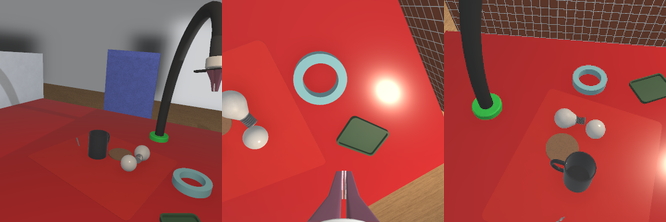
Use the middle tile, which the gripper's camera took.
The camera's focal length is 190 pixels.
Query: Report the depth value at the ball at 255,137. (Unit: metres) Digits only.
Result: 0.419
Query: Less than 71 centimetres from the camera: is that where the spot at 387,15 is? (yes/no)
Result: yes
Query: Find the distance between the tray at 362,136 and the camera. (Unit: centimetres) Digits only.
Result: 51.9
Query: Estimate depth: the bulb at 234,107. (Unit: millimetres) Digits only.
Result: 374
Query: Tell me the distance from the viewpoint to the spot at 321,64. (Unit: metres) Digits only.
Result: 0.410
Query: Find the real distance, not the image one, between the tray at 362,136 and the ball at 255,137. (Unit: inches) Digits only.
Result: 10.6
